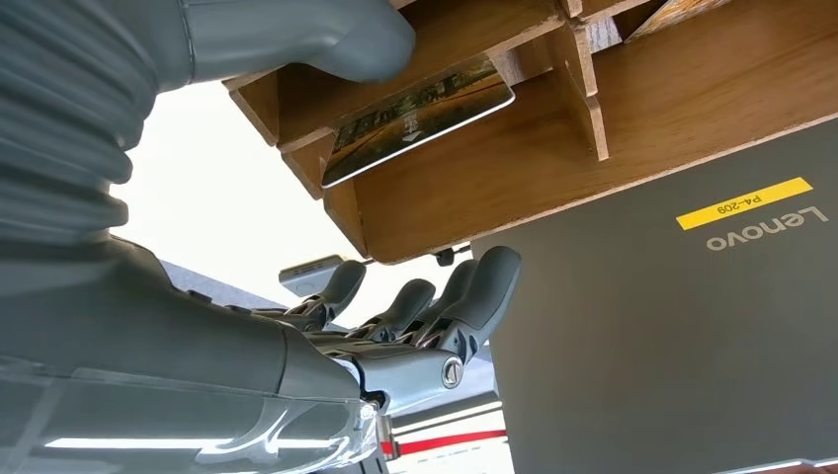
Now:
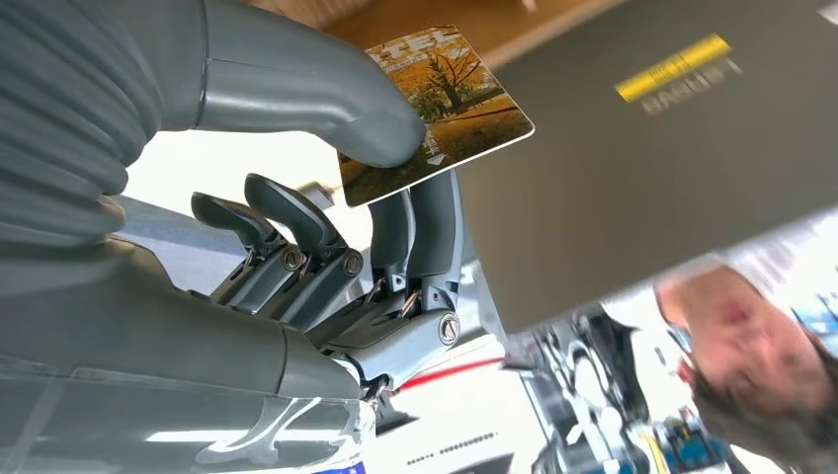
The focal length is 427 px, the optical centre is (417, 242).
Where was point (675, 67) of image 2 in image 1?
[747, 204]
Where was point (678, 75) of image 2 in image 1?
[749, 210]
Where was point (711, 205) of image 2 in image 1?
[788, 387]
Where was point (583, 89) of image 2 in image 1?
[636, 209]
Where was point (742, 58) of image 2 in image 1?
[830, 206]
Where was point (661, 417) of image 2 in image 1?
out of view
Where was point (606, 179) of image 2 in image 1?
[656, 323]
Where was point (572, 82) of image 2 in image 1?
[624, 198]
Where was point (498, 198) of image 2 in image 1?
[527, 320]
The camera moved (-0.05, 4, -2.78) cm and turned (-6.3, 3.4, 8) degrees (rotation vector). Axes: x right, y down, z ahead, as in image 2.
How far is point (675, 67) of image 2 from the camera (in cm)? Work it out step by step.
In image 1: (747, 204)
Lens distortion: small
With the camera's turn undone = (747, 204) rotated by (6.3, -3.4, -8) degrees = (703, 116)
Disparity in y = 116 - 67 = 49 px
Pixels from centre = 116 - 242 = -126 px
Depth = (focal length * move down - pixels from centre * move ahead) / disparity = (427 * 4 - (-126) * (-2.78)) / 49 = (1708 - 350.28) / 49 = 1357.72 / 49 = 27.7 cm
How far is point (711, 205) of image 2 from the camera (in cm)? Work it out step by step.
In image 1: (788, 387)
Lens distortion: small
With the camera's turn undone = (788, 387) rotated by (6.3, -3.4, -8) degrees = (750, 284)
Disparity in y = 284 - 205 = 79 px
Pixels from centre = 284 - 242 = 42 px
Depth = (focal length * move down - pixels from centre * move ahead) / disparity = (427 * 4 - 42 * (-2.78)) / 79 = (1708 - (-116.76)) / 79 = 1824.76 / 79 = 23.1 cm
